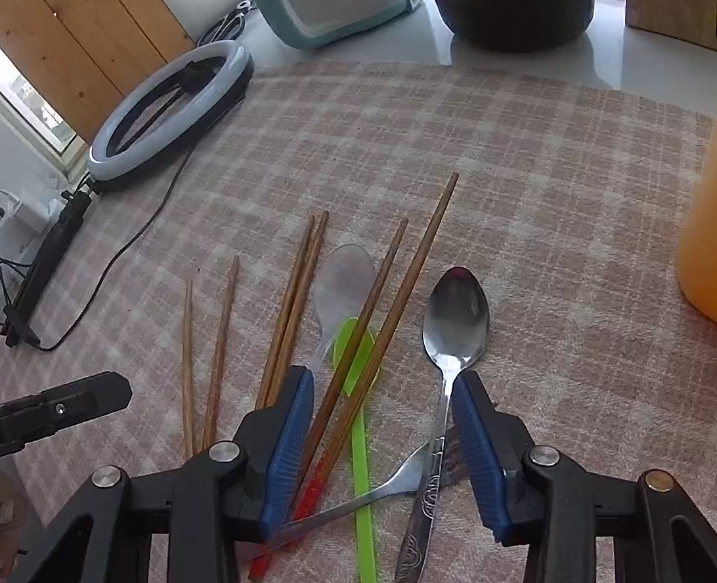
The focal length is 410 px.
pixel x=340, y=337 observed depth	21.5 cm.
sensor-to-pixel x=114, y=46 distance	43.6 cm.
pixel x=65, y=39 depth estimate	36.9 cm.
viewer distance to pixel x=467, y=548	15.2 cm.
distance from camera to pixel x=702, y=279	13.9 cm.
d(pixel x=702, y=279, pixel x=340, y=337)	18.9 cm.
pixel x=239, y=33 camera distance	51.7 cm.
